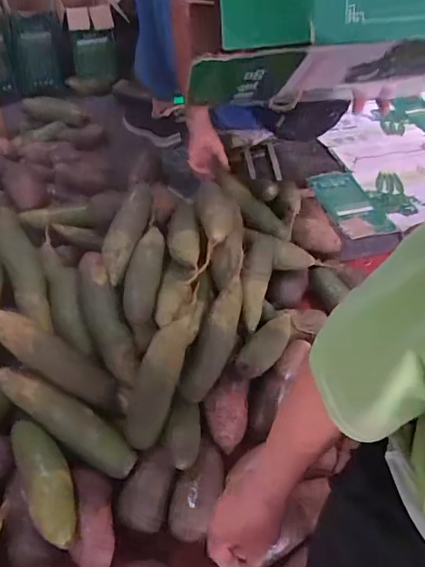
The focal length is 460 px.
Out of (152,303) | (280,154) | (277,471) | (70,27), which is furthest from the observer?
(70,27)

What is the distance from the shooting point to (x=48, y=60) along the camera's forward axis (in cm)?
155.1

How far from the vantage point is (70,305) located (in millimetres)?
725

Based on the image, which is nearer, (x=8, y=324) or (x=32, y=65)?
(x=8, y=324)

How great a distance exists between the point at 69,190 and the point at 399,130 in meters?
1.078

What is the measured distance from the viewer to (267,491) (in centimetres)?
43.8

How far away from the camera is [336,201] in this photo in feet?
4.070

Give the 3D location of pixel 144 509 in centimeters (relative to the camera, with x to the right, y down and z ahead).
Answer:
(-9.1, 30.3, 60.9)

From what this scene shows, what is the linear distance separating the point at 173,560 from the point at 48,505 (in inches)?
10.02

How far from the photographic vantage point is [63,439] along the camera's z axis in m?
0.641

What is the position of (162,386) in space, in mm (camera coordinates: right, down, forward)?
(-70, 144, 638)

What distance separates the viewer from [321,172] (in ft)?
4.387

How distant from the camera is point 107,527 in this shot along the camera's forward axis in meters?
0.568

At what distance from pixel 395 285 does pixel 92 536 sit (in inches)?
19.90

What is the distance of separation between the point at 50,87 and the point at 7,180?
31.28 inches

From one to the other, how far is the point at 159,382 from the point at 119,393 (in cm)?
10.0

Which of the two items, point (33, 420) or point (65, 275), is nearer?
point (33, 420)

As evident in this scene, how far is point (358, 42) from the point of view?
14.68 inches

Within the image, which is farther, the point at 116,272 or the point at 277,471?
the point at 116,272

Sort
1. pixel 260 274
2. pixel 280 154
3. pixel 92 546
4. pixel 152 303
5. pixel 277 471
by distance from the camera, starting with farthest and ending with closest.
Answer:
pixel 280 154 → pixel 260 274 → pixel 152 303 → pixel 92 546 → pixel 277 471

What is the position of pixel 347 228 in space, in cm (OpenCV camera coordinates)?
(33.5, -13.8, 115.4)

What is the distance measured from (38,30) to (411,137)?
4.067ft

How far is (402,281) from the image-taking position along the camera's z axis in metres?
0.246
